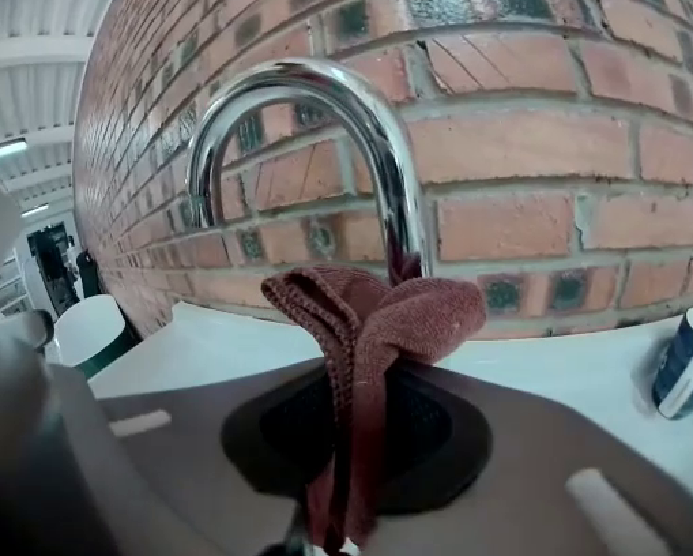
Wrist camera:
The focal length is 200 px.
what is distance of the faucet at (327, 96) to the camera
[inches] Reply in plain English.
Answer:
About 2.6 inches from the camera.
How far does the cloth at (390, 322) lie from the point of view of this shot? [inches] Reply in plain English.
Answer:
Depth: 3.4 inches.
Which has more distance from the camera: pixel (542, 314) or pixel (249, 296)? Reply in plain English.
Answer:
I think pixel (249, 296).
